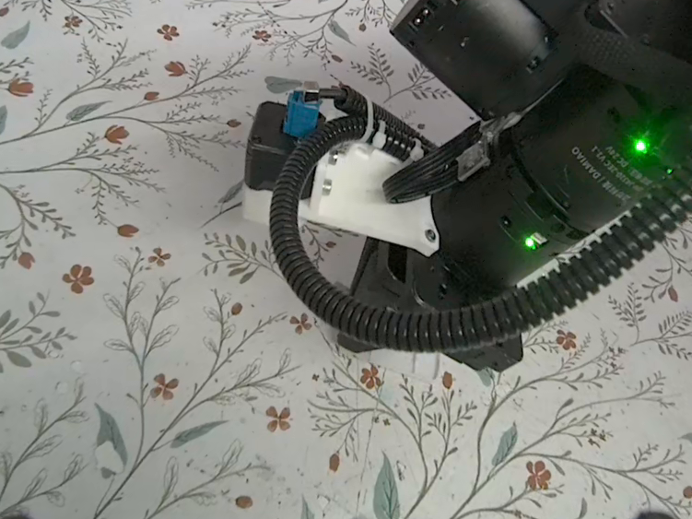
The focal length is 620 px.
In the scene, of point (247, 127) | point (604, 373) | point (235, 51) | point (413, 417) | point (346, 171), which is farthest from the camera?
point (235, 51)

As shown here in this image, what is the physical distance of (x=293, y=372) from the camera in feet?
1.165

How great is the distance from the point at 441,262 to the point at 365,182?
4.8cm

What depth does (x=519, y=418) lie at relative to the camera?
371 millimetres

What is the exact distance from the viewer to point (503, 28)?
0.212 meters

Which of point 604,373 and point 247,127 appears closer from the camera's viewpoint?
point 604,373

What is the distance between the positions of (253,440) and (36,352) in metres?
0.121

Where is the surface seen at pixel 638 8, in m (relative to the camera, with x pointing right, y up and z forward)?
(0.100, 0.081, 0.206)

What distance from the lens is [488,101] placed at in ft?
0.754

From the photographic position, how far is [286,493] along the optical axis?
323mm

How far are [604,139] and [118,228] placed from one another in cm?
27.9

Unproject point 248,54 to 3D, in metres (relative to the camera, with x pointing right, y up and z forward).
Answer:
(-0.079, 0.154, 0.479)

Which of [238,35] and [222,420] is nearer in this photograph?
[222,420]

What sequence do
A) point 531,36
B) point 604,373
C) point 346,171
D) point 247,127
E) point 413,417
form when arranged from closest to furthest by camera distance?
point 531,36, point 346,171, point 413,417, point 604,373, point 247,127

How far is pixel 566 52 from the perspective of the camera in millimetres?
211

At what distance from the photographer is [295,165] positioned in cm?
26.1

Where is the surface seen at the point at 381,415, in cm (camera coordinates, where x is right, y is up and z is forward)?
(1.8, -7.9, 35.4)

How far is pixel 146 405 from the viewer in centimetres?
32.9

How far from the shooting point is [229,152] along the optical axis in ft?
1.390

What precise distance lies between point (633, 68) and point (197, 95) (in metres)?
0.324

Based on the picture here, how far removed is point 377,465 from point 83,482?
145 millimetres

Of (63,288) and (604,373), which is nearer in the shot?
(63,288)

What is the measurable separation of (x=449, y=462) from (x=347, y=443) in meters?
0.057
